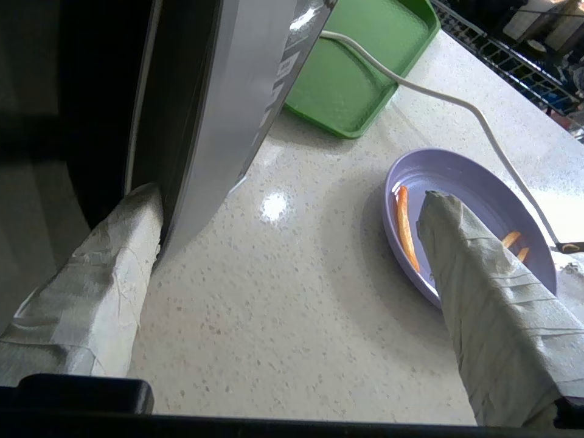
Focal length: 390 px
Depth check: is the spot at column 222, row 222 in front of the lavender plate at column 474, row 188 from the camera's point of view?
[1] No
[2] Yes
Answer: [2] Yes
Seen from the camera, which is farther off, the spot at column 339, row 397 or the green tray at column 358, row 66?
[1] the spot at column 339, row 397
[2] the green tray at column 358, row 66
Answer: [2] the green tray at column 358, row 66
Find the depth of the spot at column 238, row 381.
[1] 0.220 m
[2] 0.156 m
Answer: [1] 0.220 m
Depth to the spot at column 438, row 159, please.
[1] 0.417 m
[2] 0.216 m
Answer: [1] 0.417 m
Guess how far the spot at column 513, row 149 is from the lens.
[1] 1.557 m
[2] 0.901 m
[3] 0.522 m
[4] 0.302 m
Answer: [3] 0.522 m
